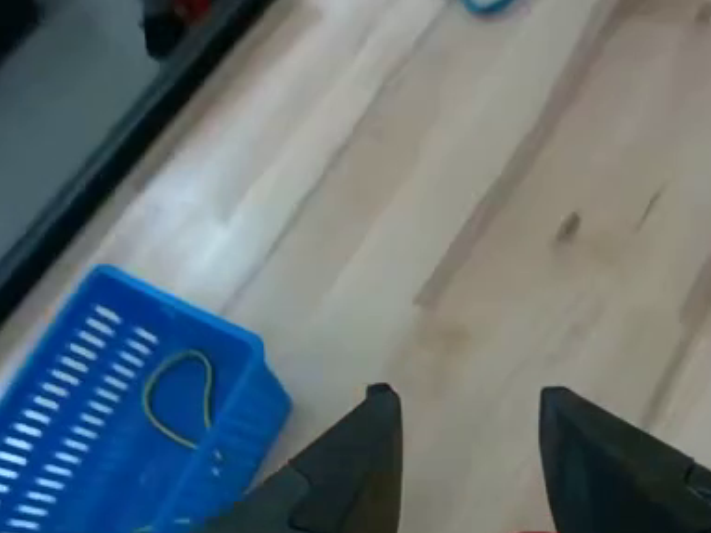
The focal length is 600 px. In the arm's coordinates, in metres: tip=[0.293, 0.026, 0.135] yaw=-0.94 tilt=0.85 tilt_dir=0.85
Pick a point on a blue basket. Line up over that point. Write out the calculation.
Blue basket: at (71, 468)
Going straight down, the gripper lands at: (538, 519)
Error right in the image ≈ -0.226 m
Error up in the image ≈ 0.031 m
Image right, in the arm's axes = (cos(yaw), sin(yaw)) = (cos(-0.94), sin(-0.94)) = (0.590, -0.808)
Image up, in the arm's axes = (-sin(yaw), cos(yaw)) = (0.808, 0.590)
Move = error right × image right + error up × image up = -0.226 × (0.590, -0.808) + 0.031 × (0.808, 0.590) = (-0.108, 0.201) m
New position = tip + move = (0.293, 0.026) + (-0.108, 0.201) = (0.185, 0.227) m
Length of the move = √((-0.108)² + 0.201²) = 0.228 m
Already lined up (within 0.02 m)? 0.228 ≥ 0.02, so no
